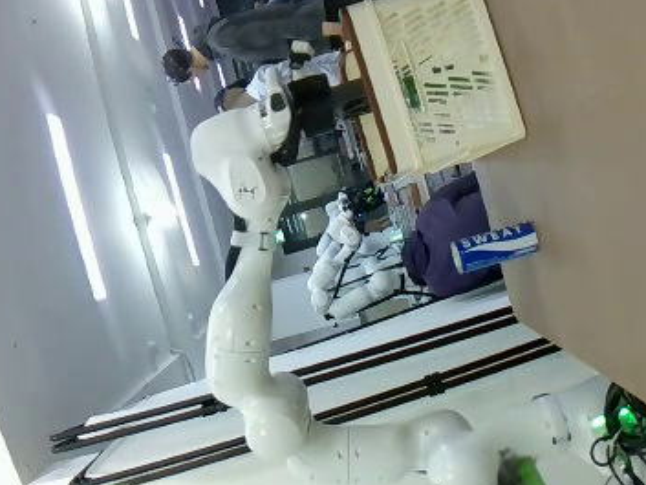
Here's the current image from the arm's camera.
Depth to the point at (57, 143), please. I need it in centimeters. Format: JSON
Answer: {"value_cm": 348.5}
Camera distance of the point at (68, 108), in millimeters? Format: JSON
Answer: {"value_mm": 3713}
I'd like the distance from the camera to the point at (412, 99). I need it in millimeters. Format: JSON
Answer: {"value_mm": 915}
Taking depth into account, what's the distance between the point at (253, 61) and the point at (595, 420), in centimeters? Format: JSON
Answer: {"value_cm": 238.1}
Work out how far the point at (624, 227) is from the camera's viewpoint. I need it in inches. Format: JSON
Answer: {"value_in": 26.3}
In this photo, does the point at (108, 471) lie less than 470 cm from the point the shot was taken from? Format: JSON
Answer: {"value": true}
